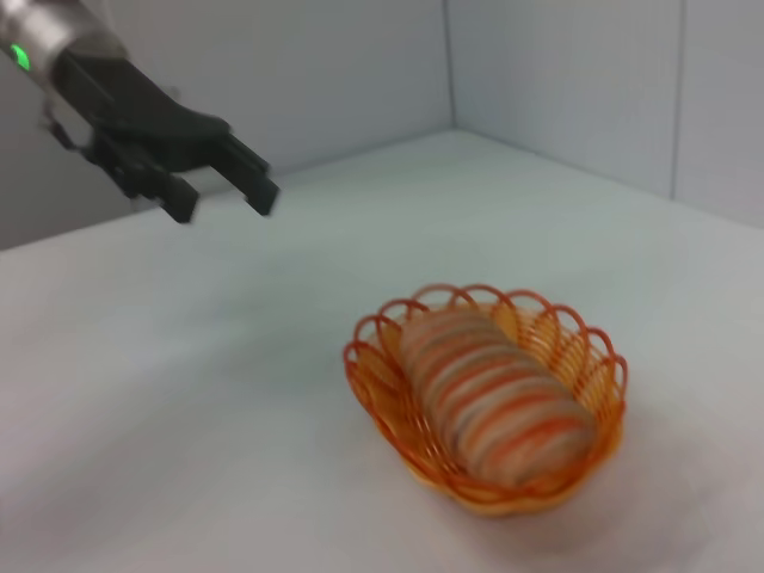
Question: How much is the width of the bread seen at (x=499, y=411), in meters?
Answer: Looks like 0.061 m.

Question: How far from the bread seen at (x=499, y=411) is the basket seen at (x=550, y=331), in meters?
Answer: Looks like 0.108 m.

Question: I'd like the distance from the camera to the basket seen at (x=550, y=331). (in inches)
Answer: It's about 16.2 in away.

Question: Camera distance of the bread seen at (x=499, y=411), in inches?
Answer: Close to 12.5 in.

